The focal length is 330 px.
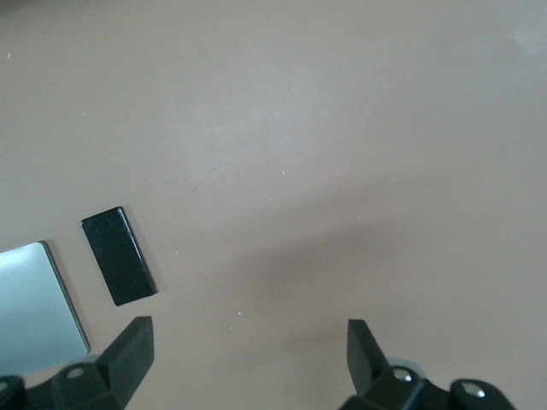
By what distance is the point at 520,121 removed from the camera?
522 millimetres

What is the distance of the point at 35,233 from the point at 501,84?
31.30 inches

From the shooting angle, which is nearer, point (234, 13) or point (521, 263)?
point (234, 13)

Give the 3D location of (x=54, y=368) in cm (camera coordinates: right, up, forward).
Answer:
(-38.6, -28.3, 57.1)

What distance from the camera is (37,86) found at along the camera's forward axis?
521mm

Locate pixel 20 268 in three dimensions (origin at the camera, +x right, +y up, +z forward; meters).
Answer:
(-0.428, -0.105, 0.550)

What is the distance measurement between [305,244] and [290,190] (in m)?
0.093

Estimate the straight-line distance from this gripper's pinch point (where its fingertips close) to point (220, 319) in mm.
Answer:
429

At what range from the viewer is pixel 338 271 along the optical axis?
55.1 centimetres

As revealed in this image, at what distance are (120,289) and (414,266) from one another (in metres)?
0.496

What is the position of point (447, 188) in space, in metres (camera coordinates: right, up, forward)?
(0.279, 0.029, 0.535)

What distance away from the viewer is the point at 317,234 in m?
0.545

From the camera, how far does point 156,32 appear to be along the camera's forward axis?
0.511m

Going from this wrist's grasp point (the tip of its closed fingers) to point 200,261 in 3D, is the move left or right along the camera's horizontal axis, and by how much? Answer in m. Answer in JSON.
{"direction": "left", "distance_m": 0.115}

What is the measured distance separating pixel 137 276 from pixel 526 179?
0.660m

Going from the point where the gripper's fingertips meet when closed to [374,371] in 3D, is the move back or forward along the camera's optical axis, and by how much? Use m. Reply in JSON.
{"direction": "back", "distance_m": 0.051}

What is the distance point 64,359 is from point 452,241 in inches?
27.23

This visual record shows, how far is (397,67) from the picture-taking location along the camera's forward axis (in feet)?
1.687

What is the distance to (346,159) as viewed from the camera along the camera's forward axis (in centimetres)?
53.1

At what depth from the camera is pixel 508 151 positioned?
527 millimetres

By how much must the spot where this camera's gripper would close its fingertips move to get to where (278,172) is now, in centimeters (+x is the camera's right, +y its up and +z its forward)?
(1.5, 11.5, 37.0)

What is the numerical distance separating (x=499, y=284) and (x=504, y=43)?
1.277ft

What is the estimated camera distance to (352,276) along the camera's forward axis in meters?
0.552

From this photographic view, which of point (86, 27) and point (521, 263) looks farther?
point (521, 263)

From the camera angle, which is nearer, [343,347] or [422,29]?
[422,29]
